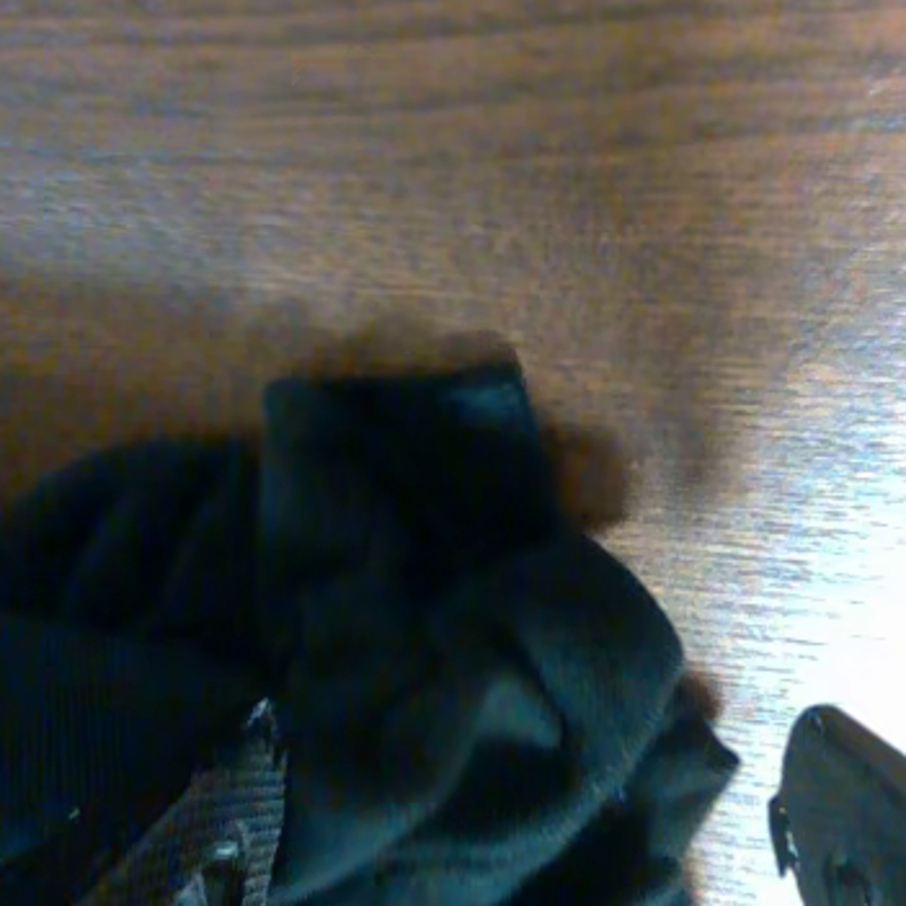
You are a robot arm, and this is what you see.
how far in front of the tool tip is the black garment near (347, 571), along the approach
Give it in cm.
3.1 cm

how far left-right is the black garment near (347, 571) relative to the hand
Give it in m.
left by 0.027 m

